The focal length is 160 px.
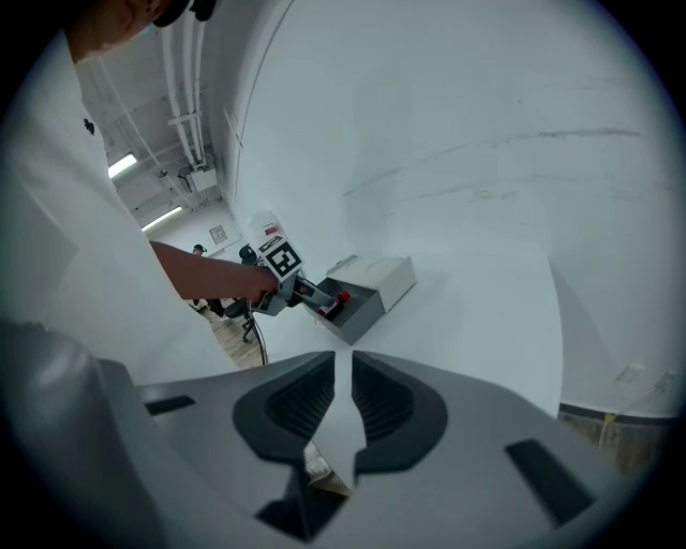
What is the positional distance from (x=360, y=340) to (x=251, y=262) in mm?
1906

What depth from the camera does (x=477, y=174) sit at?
0.303 m

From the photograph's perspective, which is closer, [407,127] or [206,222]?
[407,127]

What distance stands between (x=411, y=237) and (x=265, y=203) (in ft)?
4.969

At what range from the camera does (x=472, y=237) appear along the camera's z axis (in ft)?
1.299

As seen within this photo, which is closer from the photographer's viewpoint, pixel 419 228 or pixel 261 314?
pixel 419 228

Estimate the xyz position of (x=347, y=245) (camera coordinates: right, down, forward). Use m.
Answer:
(0.027, -0.152, 0.863)

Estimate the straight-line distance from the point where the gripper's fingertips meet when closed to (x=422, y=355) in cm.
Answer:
20.5

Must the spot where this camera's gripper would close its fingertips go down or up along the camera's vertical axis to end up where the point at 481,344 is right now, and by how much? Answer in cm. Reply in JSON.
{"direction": "down", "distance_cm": 6.0}

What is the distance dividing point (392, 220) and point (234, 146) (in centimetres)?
212.4

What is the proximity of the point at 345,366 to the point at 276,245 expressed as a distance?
0.261m

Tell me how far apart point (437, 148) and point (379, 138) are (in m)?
0.197

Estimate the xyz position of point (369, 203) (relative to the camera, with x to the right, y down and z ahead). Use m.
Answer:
(0.107, -0.282, 0.617)

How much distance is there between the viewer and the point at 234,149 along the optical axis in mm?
1454

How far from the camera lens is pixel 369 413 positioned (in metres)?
0.084

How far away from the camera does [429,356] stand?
0.227 metres

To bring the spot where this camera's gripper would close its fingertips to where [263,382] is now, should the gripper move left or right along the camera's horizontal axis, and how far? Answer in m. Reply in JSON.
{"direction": "left", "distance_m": 0.024}

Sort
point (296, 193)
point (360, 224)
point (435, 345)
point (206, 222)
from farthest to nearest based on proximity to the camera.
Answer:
1. point (206, 222)
2. point (296, 193)
3. point (360, 224)
4. point (435, 345)

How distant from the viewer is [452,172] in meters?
0.346

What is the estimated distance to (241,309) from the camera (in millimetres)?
1667

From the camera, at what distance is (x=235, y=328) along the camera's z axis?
2.172 m

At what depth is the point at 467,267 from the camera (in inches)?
14.59

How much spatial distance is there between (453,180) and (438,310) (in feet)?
1.151

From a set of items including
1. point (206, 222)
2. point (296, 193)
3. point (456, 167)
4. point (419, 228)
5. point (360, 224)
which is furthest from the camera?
point (206, 222)

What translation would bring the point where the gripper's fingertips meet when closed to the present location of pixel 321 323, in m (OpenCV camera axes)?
(-0.049, 0.077, 0.303)

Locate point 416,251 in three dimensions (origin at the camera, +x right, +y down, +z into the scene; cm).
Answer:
(27.4, -8.1, 56.9)
